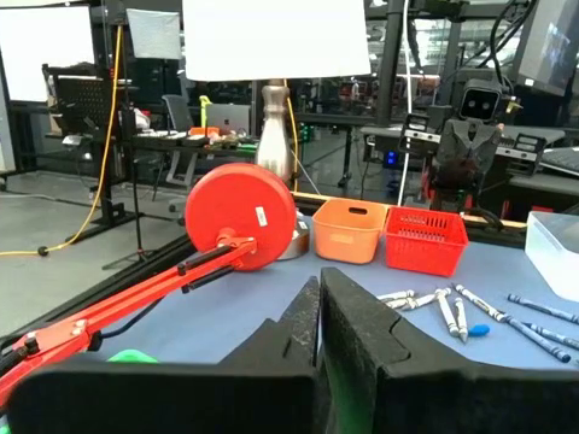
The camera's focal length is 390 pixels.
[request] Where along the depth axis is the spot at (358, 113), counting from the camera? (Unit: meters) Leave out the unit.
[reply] 3.133
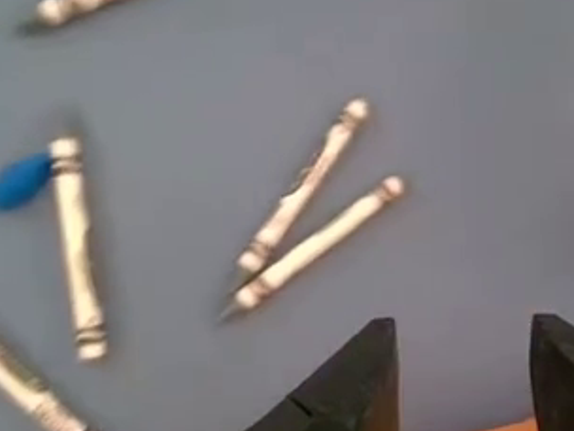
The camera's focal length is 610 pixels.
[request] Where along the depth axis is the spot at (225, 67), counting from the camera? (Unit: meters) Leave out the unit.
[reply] 0.246
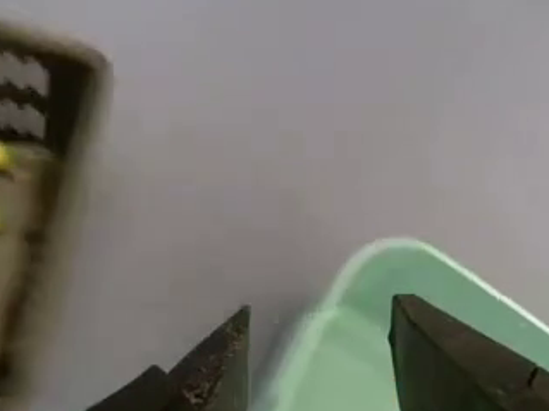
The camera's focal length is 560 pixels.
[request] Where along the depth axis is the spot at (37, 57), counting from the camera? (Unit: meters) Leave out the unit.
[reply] 0.176
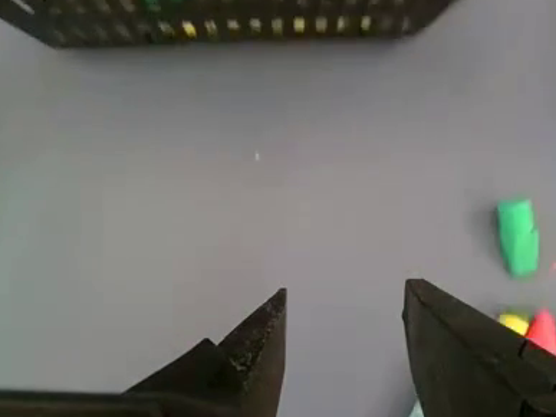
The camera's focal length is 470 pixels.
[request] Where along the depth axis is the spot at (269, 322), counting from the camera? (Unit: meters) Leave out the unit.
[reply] 0.080
